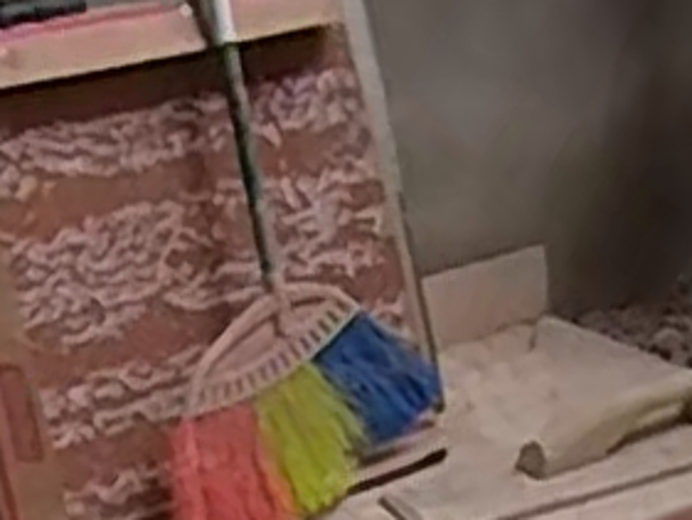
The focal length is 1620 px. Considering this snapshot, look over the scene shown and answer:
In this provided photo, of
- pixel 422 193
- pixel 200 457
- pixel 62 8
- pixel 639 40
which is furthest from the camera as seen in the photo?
pixel 639 40

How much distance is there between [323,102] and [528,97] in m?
0.607

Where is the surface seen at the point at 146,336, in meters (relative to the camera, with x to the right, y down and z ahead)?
(-0.199, 0.076, 1.608)

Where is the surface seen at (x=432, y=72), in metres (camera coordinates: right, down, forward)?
(0.120, -0.261, 2.257)

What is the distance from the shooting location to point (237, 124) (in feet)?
5.369

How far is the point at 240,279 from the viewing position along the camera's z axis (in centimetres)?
164.5

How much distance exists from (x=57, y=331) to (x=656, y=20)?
42.23 inches

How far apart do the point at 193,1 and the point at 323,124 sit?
0.678 ft

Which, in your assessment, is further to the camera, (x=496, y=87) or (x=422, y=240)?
(x=496, y=87)

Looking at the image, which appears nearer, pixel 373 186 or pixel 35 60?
pixel 35 60

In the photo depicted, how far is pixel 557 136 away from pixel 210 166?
74.7cm

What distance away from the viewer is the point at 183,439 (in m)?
1.525

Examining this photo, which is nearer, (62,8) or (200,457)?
(200,457)

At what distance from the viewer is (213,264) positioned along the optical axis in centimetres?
165.4

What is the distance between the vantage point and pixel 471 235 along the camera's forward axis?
76.56 inches

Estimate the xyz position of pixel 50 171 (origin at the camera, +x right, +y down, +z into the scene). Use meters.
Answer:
(-0.294, -0.088, 1.595)

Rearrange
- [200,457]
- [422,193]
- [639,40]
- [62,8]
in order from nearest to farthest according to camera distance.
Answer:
[200,457], [62,8], [422,193], [639,40]

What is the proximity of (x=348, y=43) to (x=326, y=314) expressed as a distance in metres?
0.311

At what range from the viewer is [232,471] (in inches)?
59.77

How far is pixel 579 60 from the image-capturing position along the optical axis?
2270 mm

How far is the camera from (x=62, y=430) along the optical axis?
154.7 cm

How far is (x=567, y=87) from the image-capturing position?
2.286 metres

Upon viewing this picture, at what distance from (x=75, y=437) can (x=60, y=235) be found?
0.199 metres
